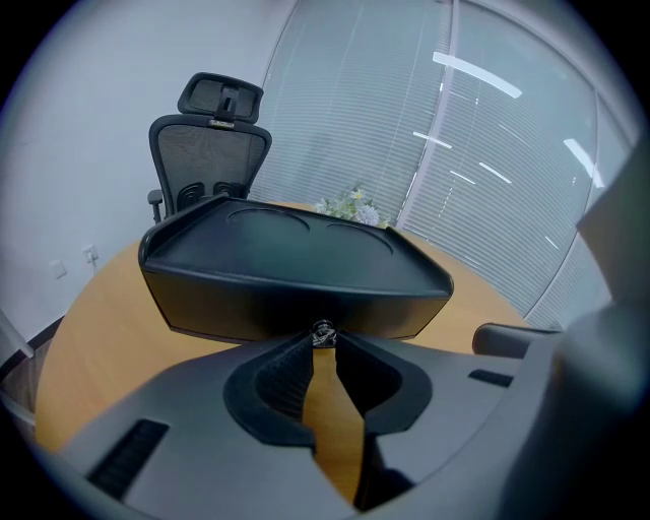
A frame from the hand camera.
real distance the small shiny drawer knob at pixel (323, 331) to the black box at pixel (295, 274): 0.045m
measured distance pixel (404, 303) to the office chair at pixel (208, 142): 0.738m
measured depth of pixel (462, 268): 0.446m
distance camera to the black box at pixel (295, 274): 0.097m
